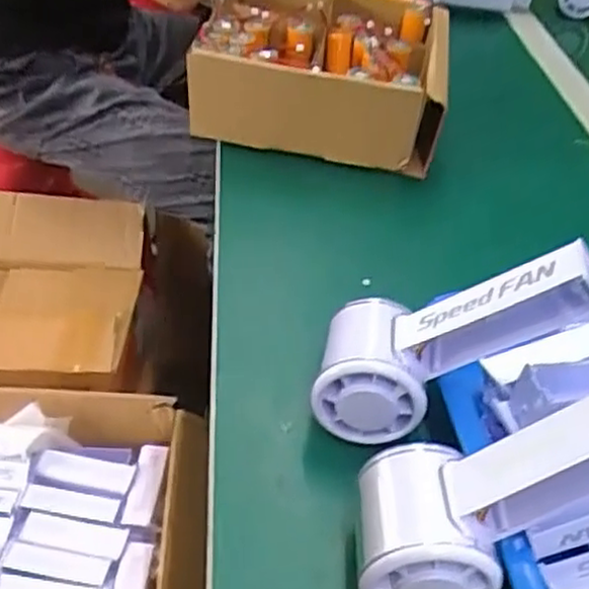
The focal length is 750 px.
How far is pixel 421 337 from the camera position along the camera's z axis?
0.38m

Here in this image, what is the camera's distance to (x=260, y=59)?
1.924 feet

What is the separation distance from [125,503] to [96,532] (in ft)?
0.15

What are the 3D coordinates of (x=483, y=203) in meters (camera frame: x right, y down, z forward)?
(0.144, -0.069, 0.570)

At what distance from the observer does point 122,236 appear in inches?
46.10

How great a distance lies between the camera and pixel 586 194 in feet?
1.90

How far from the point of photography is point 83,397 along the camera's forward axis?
82.5cm

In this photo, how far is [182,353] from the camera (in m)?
1.38

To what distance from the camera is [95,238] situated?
3.827 feet

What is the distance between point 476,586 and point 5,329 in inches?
33.98

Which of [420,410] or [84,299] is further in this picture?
[84,299]

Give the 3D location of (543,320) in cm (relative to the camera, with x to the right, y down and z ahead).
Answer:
(12.0, 1.2, 35.8)

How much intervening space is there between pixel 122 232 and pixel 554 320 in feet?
2.98

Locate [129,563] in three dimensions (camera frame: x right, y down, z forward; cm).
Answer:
(-16.2, 26.3, 72.8)

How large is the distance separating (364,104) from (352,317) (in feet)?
0.83

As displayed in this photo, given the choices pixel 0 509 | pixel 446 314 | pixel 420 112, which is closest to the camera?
pixel 446 314

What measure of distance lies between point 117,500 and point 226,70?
1.491 feet

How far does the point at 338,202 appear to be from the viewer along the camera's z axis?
1.946 feet

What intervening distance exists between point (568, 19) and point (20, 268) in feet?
2.83

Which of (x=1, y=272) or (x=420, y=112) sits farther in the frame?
(x=1, y=272)

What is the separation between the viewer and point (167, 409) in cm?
81.8

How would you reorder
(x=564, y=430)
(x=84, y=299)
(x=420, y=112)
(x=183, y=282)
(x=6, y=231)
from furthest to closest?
(x=183, y=282)
(x=6, y=231)
(x=84, y=299)
(x=420, y=112)
(x=564, y=430)

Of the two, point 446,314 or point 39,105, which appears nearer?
point 446,314
